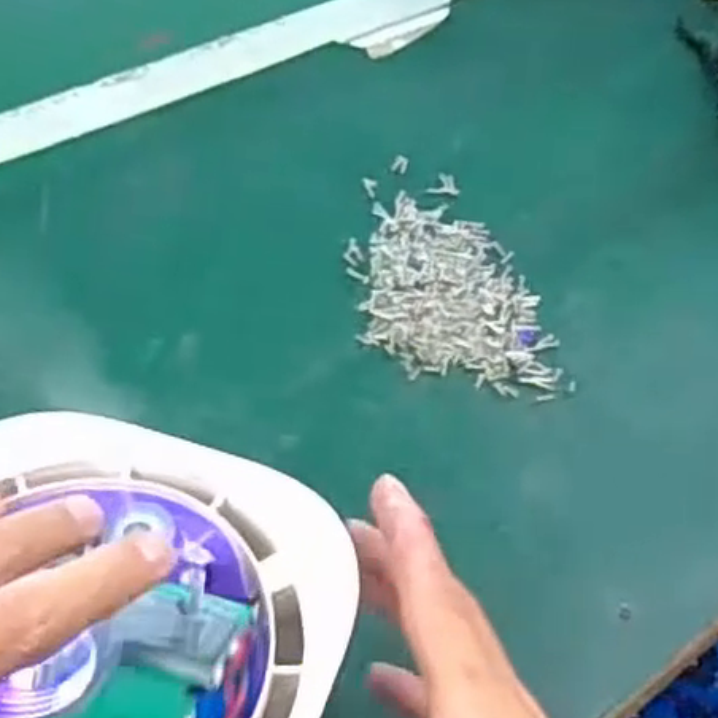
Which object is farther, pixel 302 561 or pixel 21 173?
pixel 21 173

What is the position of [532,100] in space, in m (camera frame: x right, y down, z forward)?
(0.104, -0.155, 0.611)

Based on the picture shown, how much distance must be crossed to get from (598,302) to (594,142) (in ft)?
0.41

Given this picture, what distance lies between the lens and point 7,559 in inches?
10.48

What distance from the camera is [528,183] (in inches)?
22.08

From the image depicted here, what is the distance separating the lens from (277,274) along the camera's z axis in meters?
0.52

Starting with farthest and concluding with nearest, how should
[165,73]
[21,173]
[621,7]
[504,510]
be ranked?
[621,7]
[165,73]
[21,173]
[504,510]

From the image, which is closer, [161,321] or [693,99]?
[161,321]

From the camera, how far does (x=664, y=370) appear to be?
487 mm

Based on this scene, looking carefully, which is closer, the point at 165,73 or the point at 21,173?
the point at 21,173

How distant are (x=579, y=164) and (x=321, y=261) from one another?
0.16 meters

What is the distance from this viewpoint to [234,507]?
0.33 m

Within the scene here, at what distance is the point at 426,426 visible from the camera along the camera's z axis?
1.492 ft

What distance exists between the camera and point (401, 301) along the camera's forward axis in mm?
500

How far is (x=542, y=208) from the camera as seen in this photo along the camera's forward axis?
548mm

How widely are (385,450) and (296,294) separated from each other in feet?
0.34

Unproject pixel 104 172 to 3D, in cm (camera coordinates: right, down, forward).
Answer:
(-13.1, -9.7, 55.2)

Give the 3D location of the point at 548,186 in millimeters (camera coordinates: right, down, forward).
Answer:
(104, -95, 559)

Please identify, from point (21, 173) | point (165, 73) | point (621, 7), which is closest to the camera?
point (21, 173)

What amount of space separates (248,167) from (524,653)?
0.30m

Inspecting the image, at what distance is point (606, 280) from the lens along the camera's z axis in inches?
20.18

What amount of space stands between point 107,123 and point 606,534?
1.138 feet

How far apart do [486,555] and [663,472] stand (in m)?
0.09
